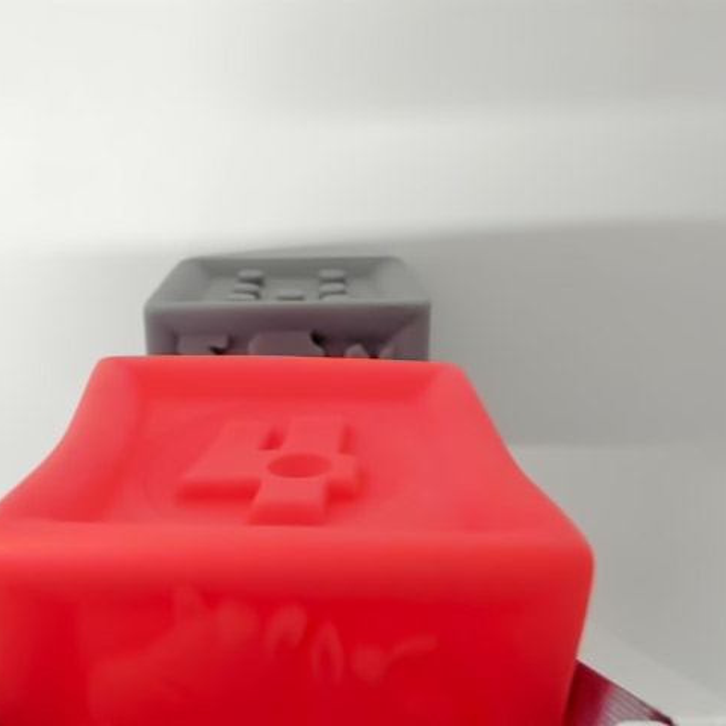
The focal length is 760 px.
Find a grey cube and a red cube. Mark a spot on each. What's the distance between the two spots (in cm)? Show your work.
Grey cube: pixel (217, 306), depth ~ 14.2 cm
Red cube: pixel (294, 608), depth ~ 6.9 cm
Gap across the image ~ 3.6 cm
Depth gap = 14.2 - 6.9 = 7.3 cm
Straight-line distance = sqrt(gap across the image**2 + depth gap**2) = sqrt(3.6**2 + 7.3**2) = 8.1 cm
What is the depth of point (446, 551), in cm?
6.9
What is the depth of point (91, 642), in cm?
7.1
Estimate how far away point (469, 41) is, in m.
0.175
